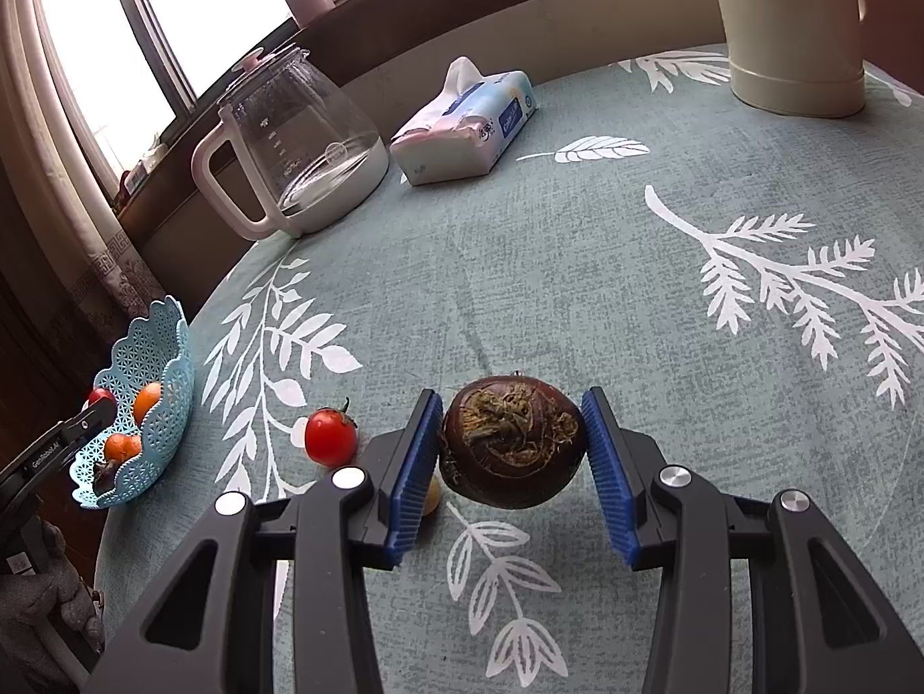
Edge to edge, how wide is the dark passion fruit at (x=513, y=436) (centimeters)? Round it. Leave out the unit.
4
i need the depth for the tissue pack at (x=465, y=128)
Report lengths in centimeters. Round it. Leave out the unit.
31
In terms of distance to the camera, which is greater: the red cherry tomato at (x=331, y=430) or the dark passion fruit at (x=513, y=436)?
red cherry tomato
